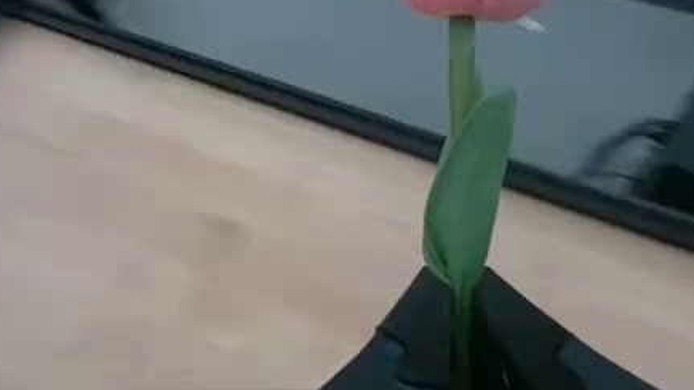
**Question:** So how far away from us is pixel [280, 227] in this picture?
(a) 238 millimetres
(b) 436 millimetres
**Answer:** (b) 436 millimetres

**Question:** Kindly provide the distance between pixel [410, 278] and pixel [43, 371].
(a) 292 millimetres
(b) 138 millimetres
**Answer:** (a) 292 millimetres

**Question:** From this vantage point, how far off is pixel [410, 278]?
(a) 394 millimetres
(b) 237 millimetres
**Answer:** (a) 394 millimetres

